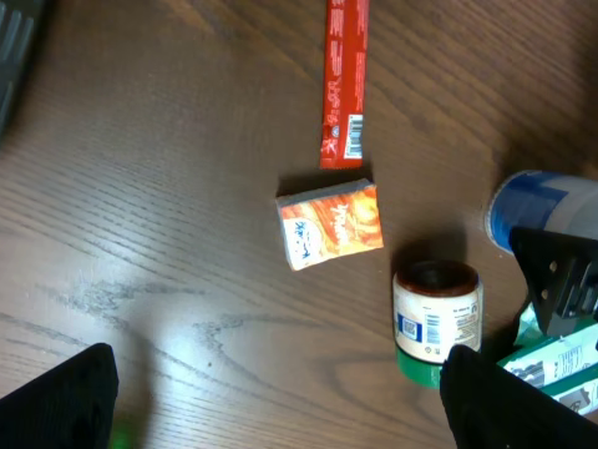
Does the direction the gripper faces take it within 35 mm of the orange packet at pixel column 329, row 217?
(1) No
(2) Yes
Answer:
(1) No
what sideways move puts the gripper in line with the red stick pack at pixel column 340, row 104?
(1) right 47 mm
(2) left 47 mm
Answer:
(1) right 47 mm
Along the line the hand is pointing, how far ahead of the fingertips does the red stick pack at pixel column 340, row 104 lie?
(1) 145 mm
(2) 232 mm
Answer:
(2) 232 mm
Say how the jaws should travel, in their own frame, to arrive at the green lid at pixel column 420, row 372.
(1) left 116 mm, then down 174 mm, then forward 166 mm
(2) left 116 mm, then up 174 mm, then forward 166 mm
(3) right 116 mm, then down 174 mm, then forward 166 mm
(4) right 116 mm, then up 174 mm, then forward 166 mm
Answer:
(3) right 116 mm, then down 174 mm, then forward 166 mm
Self-check: in my camera frame, up or down to aim at the red stick pack at pixel column 340, row 104?
(1) up
(2) down
Answer:
(1) up
If I'm looking through this camera, how far away is the orange packet at pixel column 329, row 217?
(1) 1110 mm
(2) 293 mm
(3) 712 mm
(4) 457 mm
Answer:
(2) 293 mm
